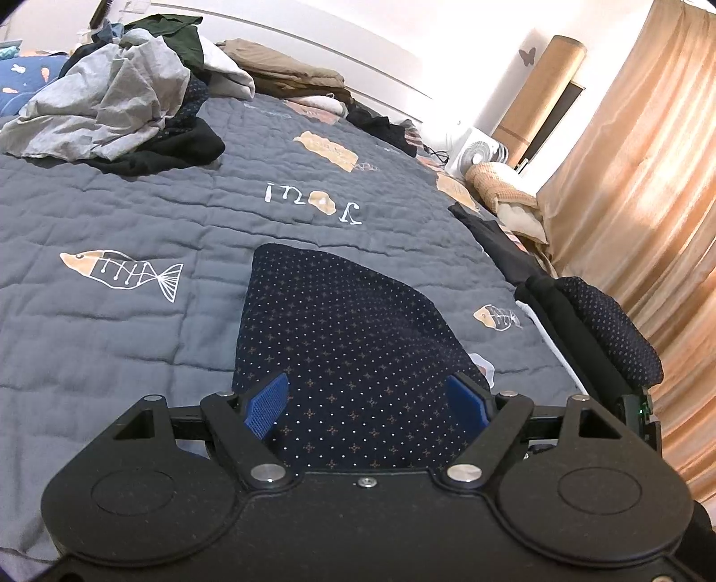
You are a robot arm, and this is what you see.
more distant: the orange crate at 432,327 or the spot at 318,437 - Not in view.
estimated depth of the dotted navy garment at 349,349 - 247 mm.
